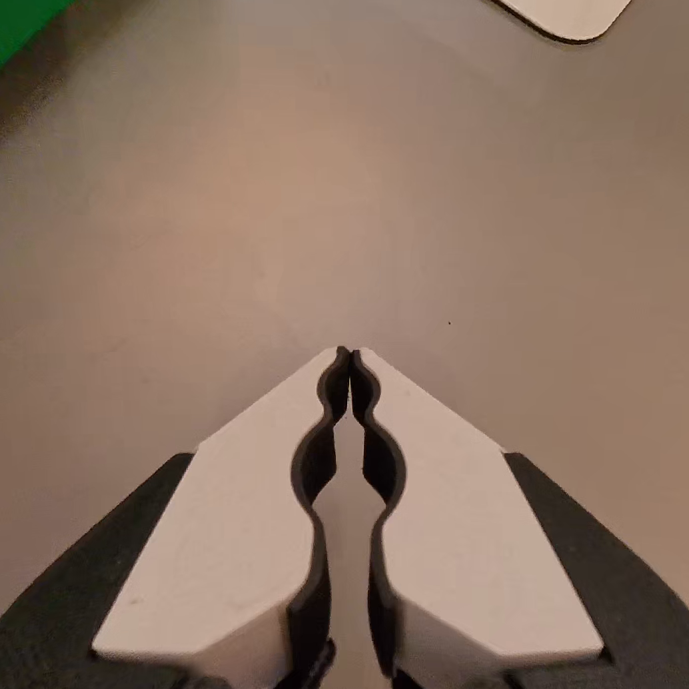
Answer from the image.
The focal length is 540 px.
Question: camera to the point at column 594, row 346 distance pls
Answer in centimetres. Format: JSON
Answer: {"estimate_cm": 23.6}

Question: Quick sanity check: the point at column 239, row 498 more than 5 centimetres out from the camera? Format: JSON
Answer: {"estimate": true}

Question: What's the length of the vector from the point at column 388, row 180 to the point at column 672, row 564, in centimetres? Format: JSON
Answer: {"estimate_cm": 20.1}

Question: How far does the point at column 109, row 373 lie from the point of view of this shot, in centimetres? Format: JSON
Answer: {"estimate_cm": 19.9}

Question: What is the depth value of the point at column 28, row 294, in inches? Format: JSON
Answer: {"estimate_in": 8.1}

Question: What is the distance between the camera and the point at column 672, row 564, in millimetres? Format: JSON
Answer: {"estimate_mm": 200}

